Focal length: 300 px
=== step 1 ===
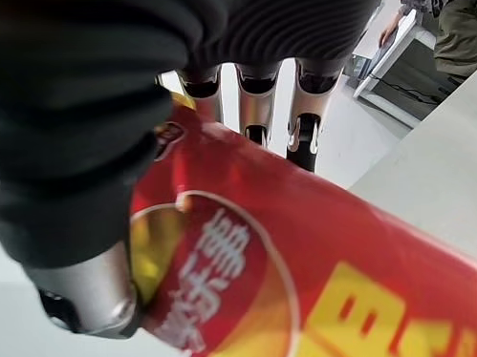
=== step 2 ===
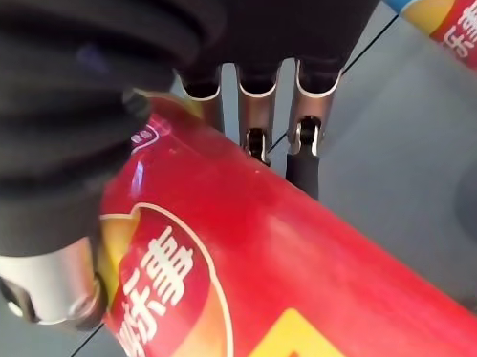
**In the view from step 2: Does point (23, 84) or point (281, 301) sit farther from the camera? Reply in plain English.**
Point (281, 301).

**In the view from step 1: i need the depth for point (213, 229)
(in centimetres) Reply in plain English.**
Roughly 8.3 centimeters.

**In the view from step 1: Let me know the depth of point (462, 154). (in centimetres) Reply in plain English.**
The depth is 33.5 centimeters.

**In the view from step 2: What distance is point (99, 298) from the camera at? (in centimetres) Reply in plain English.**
Approximately 8.2 centimeters.

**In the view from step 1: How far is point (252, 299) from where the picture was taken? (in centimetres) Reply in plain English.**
Roughly 7.6 centimeters from the viewpoint.

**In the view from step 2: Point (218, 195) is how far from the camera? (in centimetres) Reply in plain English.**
Looks like 8.5 centimeters.

